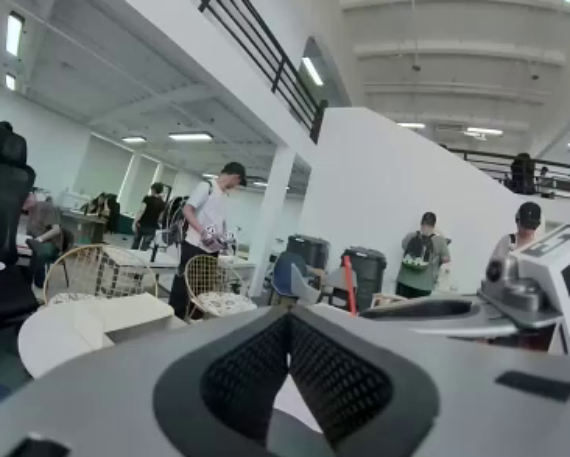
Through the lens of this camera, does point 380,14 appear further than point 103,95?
Yes

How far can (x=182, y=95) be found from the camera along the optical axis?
104.47 inches

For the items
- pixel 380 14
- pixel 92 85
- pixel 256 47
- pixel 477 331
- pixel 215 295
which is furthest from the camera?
pixel 380 14

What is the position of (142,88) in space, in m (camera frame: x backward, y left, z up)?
(-2.901, 2.228, 2.087)

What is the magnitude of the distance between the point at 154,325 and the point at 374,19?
258.00 inches

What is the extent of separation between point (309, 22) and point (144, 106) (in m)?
3.385

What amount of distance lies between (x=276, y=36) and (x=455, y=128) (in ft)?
23.084

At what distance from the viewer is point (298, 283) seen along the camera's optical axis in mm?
2213

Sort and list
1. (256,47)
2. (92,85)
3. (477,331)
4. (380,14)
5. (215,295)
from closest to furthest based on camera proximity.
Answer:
(477,331)
(215,295)
(256,47)
(92,85)
(380,14)

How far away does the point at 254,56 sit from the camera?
254.5 centimetres

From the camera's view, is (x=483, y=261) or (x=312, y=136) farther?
(x=312, y=136)

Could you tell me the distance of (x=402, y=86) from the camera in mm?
5769

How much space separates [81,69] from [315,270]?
4.645 m

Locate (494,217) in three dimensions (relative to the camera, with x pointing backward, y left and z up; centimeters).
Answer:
(-297.1, -327.4, 6.0)

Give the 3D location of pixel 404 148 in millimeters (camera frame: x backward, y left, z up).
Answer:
(-3638, -2071, 1331)

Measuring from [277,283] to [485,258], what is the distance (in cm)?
313.2

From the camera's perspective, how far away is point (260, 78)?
2.709 meters

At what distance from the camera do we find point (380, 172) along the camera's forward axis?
3.770 meters

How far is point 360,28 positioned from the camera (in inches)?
171.30

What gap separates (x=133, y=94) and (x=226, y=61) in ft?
7.493

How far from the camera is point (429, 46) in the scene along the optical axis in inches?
159.93

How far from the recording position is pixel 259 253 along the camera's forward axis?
11.489 feet

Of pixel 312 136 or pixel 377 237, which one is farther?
pixel 312 136
